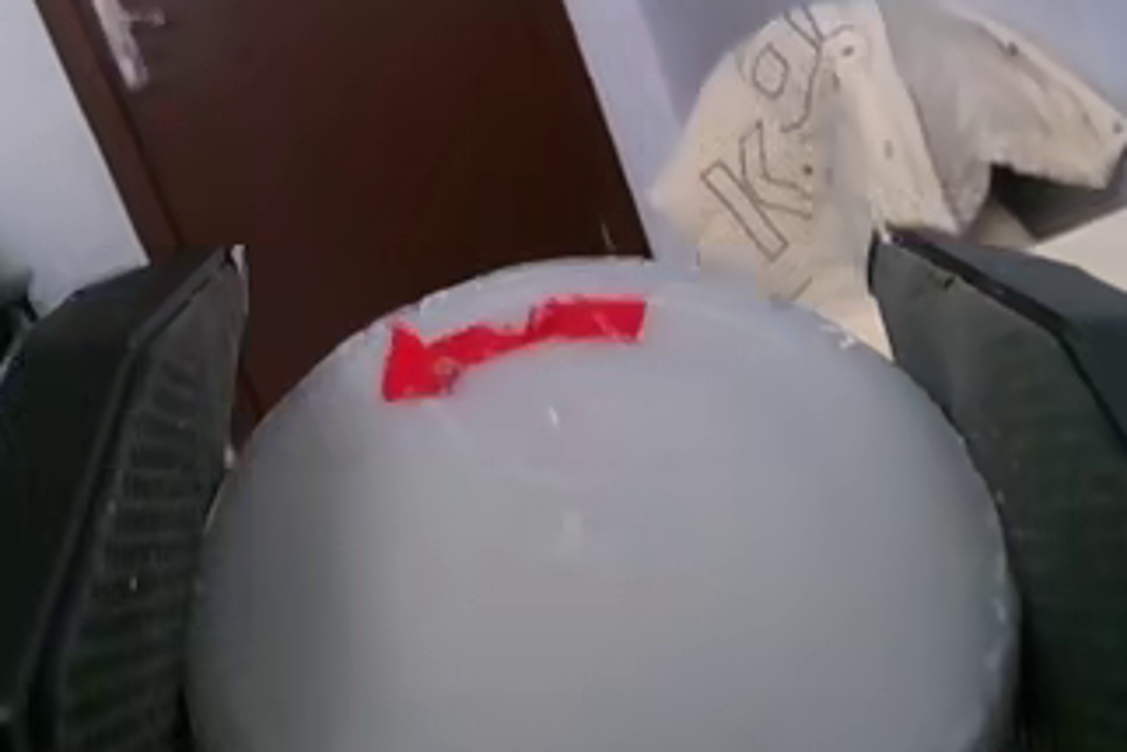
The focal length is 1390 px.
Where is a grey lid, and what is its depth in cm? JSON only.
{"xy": [603, 662], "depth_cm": 7.1}
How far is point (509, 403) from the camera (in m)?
0.08
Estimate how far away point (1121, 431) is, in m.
0.07
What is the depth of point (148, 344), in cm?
7.6
